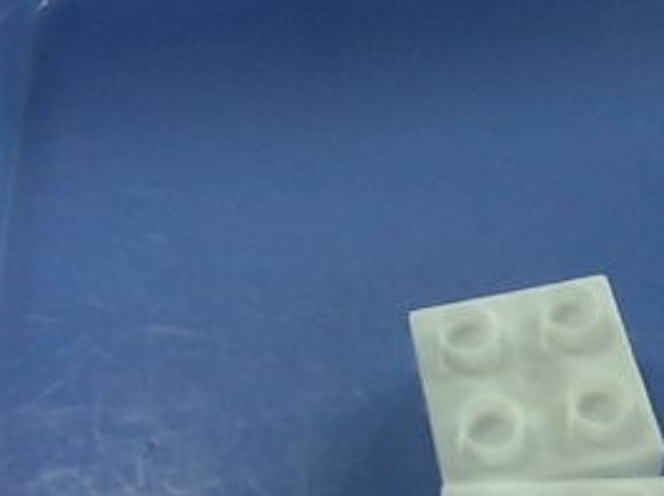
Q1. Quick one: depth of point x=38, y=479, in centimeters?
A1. 19.2 centimeters or so.

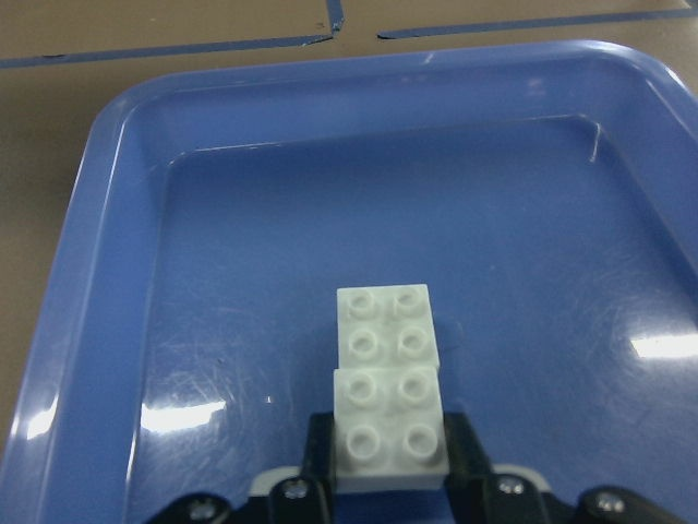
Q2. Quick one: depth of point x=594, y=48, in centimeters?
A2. 24.6 centimeters or so.

